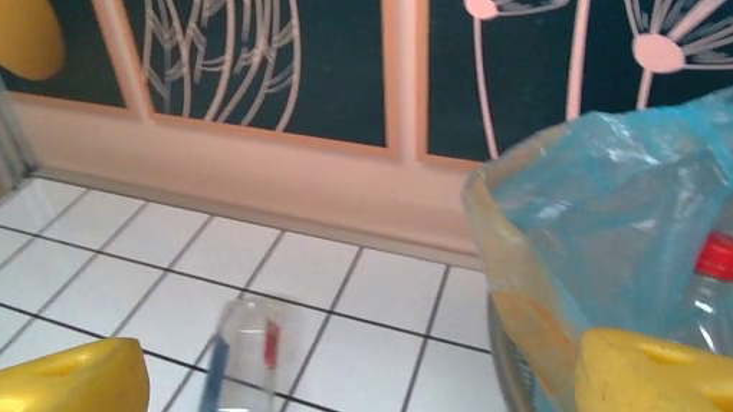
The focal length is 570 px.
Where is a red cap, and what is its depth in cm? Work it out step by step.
Location: (723, 259)
Endpoints: (717, 279), (731, 237)
Span in pixels = √((731 - 717)² + (279 - 237)²) = 44 px
Real span ≈ 2.4 cm
Depth = focal length · real span / span in pixels = 570 · 2.4 / 44 = 31.1 cm
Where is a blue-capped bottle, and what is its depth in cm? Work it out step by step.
Location: (234, 409)
Endpoints: (203, 393), (272, 398)
Span in pixels = √((272 - 203)² + (398 - 393)²) = 69 px
Real span ≈ 5.9 cm
Depth = focal length · real span / span in pixels = 570 · 5.9 / 69 = 48.7 cm
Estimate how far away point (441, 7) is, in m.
0.51
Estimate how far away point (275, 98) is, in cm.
63.2
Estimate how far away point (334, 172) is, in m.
0.66
